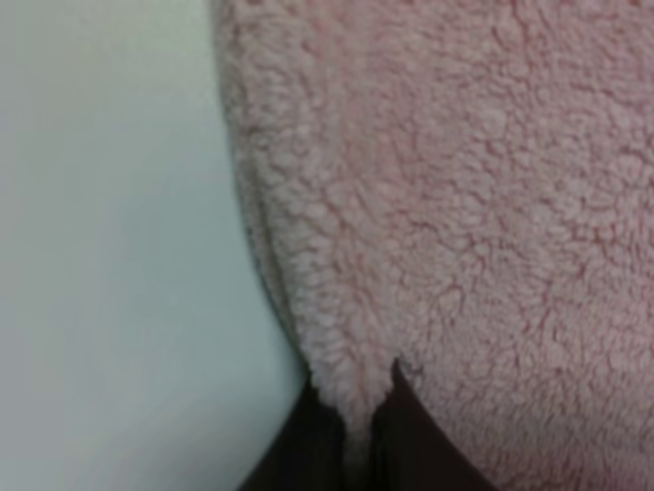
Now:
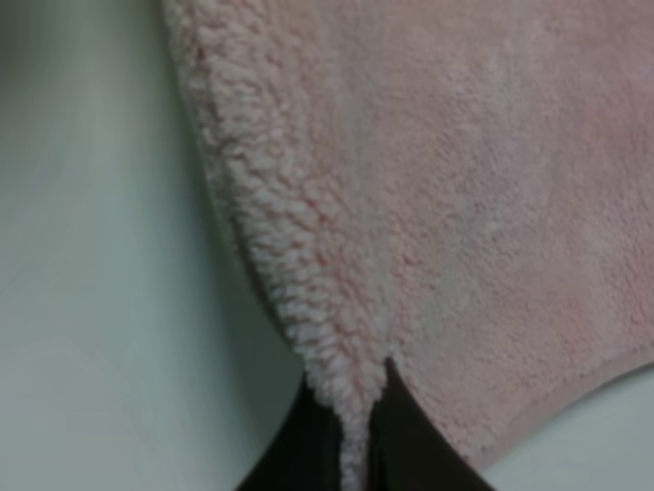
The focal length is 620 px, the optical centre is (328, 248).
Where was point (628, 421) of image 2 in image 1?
out of view
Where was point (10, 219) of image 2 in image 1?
out of view
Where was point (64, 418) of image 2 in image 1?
out of view
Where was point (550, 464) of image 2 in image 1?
out of view
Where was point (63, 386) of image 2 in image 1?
out of view
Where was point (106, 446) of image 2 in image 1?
out of view
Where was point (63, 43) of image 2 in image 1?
out of view
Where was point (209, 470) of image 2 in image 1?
out of view
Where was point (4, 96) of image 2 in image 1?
out of view
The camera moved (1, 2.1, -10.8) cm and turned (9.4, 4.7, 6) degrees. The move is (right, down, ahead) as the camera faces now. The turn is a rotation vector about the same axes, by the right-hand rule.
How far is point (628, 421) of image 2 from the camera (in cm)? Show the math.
In image 1: out of view, so can't triangulate
Depth by eye ~ 25.3 cm
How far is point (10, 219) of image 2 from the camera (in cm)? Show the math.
In image 1: out of view, so can't triangulate
Depth by eye ~ 21.0 cm
